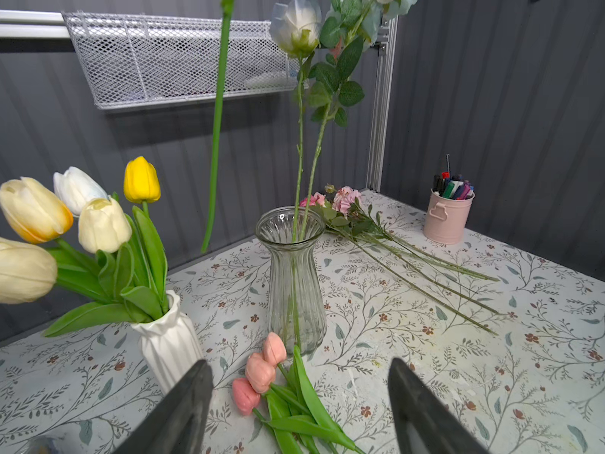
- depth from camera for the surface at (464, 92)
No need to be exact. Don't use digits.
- twenty-seven inches
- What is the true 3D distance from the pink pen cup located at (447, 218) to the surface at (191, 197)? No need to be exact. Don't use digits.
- twenty-four inches
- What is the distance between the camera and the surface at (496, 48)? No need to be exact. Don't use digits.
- twenty-four inches
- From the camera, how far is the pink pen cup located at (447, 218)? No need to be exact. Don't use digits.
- twenty-five inches
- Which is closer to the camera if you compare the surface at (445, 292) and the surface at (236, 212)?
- the surface at (445, 292)
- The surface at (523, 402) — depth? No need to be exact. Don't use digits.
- fourteen inches
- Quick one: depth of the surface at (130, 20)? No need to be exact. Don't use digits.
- fifteen inches
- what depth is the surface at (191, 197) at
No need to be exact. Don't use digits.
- twenty-four inches
